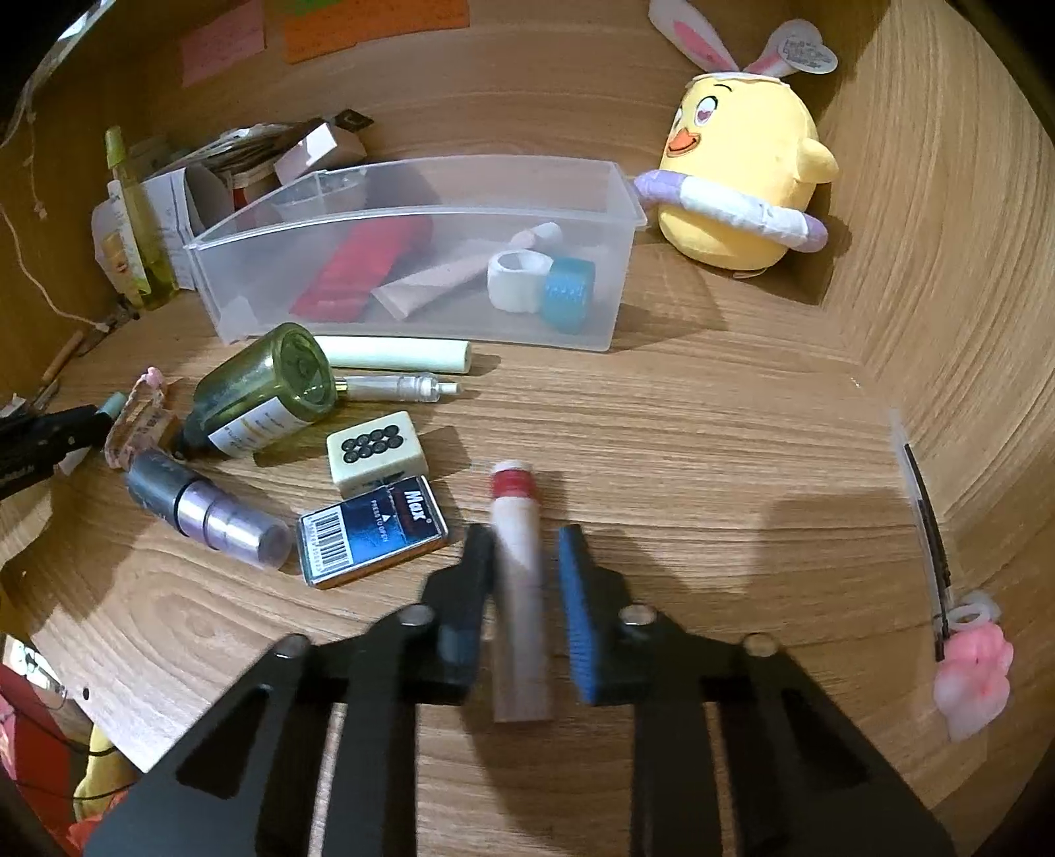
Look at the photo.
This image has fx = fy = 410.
Q1. Would the white tape roll at <514, 272> make it through a 2 inches-wide passage? Write 1 for yes and 0 for no.
A1. 1

Q2. Please determine how far apart the white tape roll at <514, 272> and the yellow bunny-eared plush at <742, 132> are.
A2. 8.0 inches

Q3. Looking at this photo, what's the depth of the yellow bunny-eared plush?
A3. 7.3 inches

Q4. How far is the white tape roll at <514, 272> from where the picture was taken?
A4. 6.9 inches

